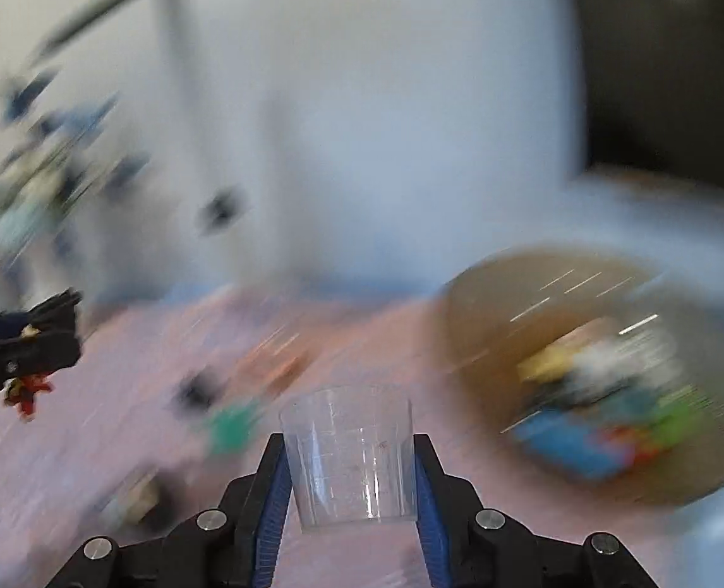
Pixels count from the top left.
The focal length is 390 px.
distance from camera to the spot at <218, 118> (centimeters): 41.5
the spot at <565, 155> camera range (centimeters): 35.2
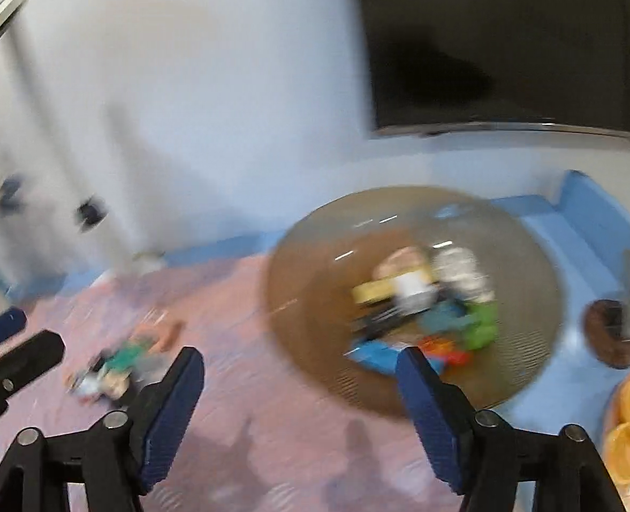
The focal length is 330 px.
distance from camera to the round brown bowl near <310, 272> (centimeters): 34.1
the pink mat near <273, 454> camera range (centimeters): 22.8
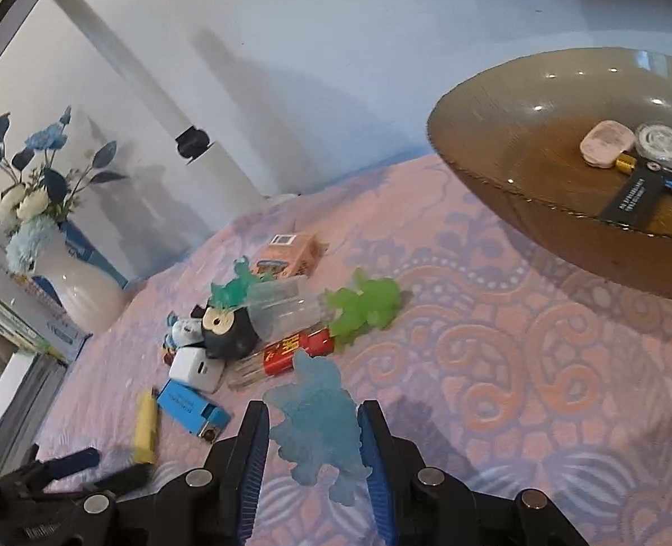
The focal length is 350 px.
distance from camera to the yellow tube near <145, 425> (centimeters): 21.4
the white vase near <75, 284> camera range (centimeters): 39.1
